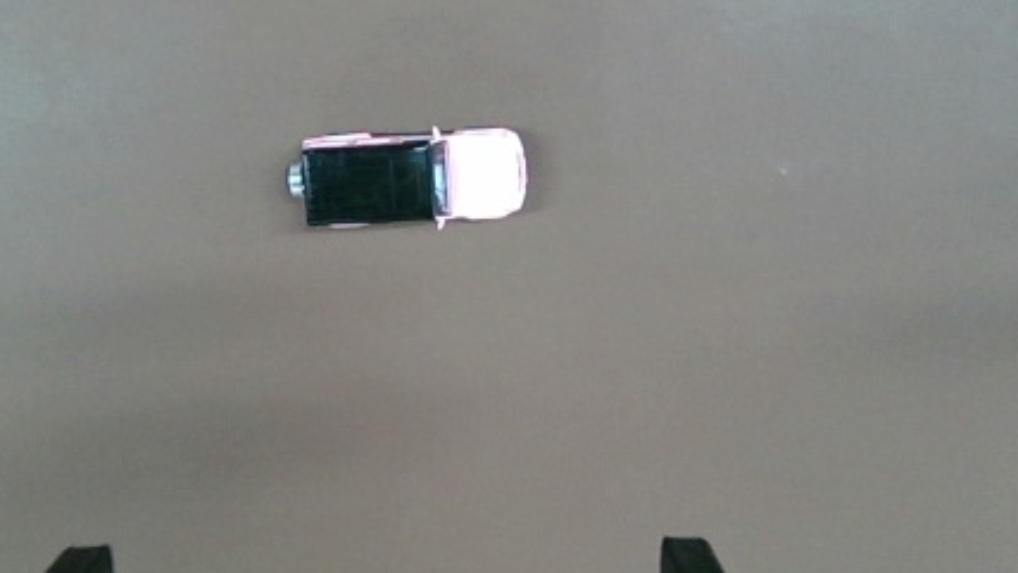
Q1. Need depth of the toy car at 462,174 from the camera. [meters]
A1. The toy car at 462,174 sits about 0.522 meters away.

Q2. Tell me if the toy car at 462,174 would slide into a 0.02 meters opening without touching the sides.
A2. no

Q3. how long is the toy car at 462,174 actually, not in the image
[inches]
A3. Probably 5.4 inches.

